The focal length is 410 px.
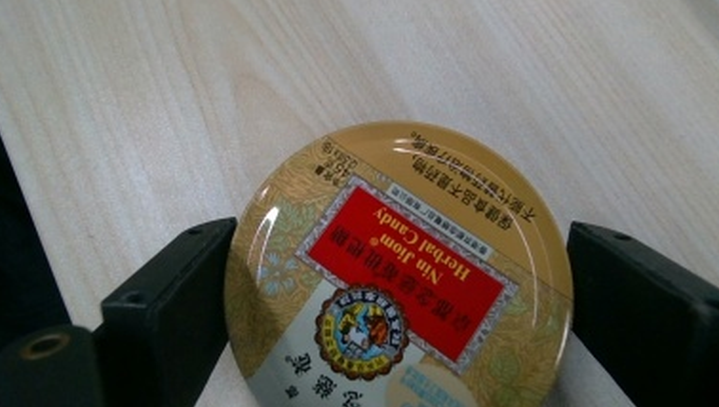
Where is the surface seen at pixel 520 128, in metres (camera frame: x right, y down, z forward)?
(0.044, -0.021, 0.113)

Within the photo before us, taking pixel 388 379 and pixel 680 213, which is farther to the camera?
pixel 680 213

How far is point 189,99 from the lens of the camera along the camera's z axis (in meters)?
0.119

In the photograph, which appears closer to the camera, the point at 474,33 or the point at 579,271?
the point at 579,271

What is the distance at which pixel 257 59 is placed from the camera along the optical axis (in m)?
0.121

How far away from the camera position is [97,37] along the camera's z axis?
0.124 meters

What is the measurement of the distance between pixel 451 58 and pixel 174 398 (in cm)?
10.6

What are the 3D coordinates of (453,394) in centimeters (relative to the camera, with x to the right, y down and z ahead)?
(1.8, 3.6, 7.7)

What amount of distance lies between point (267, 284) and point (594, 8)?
4.72 inches

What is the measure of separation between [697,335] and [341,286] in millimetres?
57

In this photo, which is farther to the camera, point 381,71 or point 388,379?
point 381,71

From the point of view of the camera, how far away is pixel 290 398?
78mm

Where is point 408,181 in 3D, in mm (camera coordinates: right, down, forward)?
(10, -5, 87)

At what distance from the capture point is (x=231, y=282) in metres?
0.073

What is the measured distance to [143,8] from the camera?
0.126 metres

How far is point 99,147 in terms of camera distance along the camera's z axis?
116mm

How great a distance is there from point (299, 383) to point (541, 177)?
0.260ft

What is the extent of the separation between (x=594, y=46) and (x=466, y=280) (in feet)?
0.274

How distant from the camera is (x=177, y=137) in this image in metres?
0.116

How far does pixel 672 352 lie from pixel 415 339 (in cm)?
4.0

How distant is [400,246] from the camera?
0.084 metres
